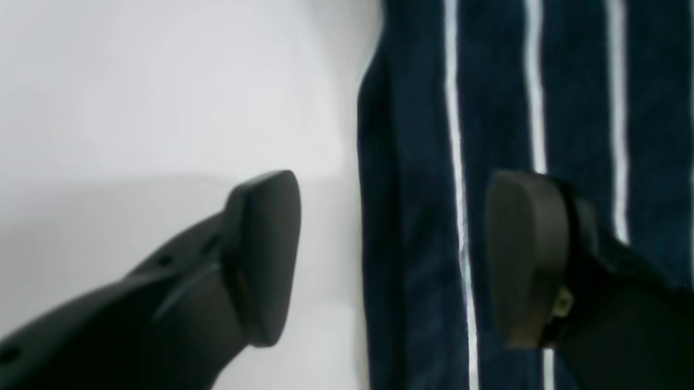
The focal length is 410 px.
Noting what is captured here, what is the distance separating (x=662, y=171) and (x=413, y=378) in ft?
0.352

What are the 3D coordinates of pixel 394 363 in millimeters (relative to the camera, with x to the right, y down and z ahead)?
(16, 58, 137)

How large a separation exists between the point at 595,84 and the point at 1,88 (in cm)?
18.7

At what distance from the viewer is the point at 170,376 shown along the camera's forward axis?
0.072m

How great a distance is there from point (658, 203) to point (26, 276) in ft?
0.701

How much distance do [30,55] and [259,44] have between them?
0.237 ft

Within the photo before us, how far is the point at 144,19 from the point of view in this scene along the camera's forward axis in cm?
13.7

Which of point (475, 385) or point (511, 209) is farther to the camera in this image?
point (475, 385)

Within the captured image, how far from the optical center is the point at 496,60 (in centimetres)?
12.2

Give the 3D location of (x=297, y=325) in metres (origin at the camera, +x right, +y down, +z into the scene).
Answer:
(-0.016, 0.045, 0.142)

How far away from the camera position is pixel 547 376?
0.130 meters

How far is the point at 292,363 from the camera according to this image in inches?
5.64

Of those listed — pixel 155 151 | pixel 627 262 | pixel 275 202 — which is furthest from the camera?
pixel 155 151

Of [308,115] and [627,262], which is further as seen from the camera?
[308,115]

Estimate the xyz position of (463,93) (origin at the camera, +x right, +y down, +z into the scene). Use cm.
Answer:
(3.6, -3.1, 12.4)

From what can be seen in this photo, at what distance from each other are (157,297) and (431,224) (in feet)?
0.265

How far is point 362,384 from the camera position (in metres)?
0.141

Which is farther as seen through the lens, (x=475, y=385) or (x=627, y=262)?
(x=475, y=385)

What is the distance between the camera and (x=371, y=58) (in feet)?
0.423

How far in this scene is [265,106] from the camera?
5.32 inches

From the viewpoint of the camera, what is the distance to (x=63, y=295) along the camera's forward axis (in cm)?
15.2

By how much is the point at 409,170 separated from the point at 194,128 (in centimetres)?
6.9

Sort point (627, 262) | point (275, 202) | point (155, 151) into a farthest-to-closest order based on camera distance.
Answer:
point (155, 151) → point (275, 202) → point (627, 262)
